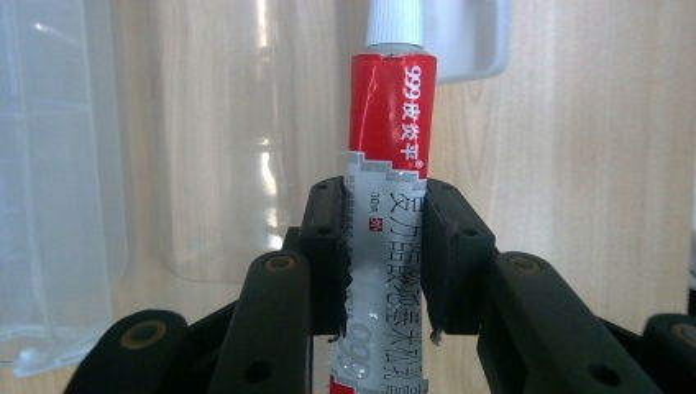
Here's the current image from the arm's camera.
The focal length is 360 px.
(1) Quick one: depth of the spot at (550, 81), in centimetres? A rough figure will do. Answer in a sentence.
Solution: Along the camera's viewing axis, the spot at (550, 81) is 22 centimetres out.
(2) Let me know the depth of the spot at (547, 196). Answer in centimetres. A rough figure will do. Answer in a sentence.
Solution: Measured from the camera, the spot at (547, 196) is 22 centimetres away.
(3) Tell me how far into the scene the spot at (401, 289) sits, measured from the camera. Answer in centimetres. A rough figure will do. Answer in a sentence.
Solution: The spot at (401, 289) sits 10 centimetres from the camera.
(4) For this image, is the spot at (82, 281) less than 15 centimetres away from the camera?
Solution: No.
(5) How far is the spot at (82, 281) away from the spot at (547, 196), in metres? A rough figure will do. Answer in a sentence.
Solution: Measured in 3D, the distance from the spot at (82, 281) to the spot at (547, 196) is 0.36 metres.
